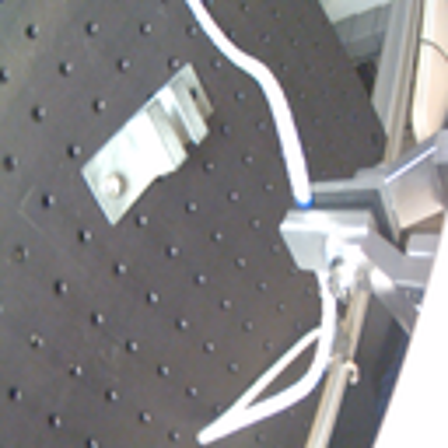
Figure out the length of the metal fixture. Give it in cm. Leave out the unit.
8.9
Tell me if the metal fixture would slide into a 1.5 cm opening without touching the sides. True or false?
false
